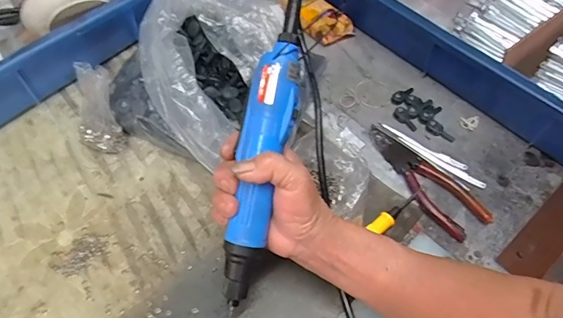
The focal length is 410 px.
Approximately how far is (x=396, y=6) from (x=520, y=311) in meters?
0.344

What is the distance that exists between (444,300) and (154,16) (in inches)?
14.90

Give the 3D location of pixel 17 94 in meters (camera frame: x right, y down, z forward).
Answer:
(-0.288, -0.070, 0.447)

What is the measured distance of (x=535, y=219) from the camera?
404 mm

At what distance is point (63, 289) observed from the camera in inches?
14.61

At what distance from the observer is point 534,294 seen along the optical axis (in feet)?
0.971

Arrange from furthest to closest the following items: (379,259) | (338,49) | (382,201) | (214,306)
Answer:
(338,49)
(382,201)
(214,306)
(379,259)

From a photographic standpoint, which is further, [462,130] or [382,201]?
[462,130]

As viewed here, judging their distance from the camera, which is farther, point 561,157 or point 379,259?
point 561,157

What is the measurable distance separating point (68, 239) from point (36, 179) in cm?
8.5

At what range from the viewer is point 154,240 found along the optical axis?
1.313ft

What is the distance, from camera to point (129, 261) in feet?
1.274

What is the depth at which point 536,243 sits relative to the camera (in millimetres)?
390

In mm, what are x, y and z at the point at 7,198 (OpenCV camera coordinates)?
(-280, 40, 418)

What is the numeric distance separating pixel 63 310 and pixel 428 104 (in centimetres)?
43.5

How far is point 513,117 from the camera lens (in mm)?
447

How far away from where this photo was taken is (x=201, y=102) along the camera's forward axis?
41.9 cm

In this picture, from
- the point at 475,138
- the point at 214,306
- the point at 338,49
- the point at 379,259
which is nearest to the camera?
the point at 379,259

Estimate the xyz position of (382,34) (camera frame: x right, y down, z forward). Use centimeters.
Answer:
(13.0, -16.1, 53.0)

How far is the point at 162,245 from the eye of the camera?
397 mm

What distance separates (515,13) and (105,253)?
0.555 m

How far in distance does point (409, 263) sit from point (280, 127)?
0.144 meters

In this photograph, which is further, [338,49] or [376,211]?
[338,49]
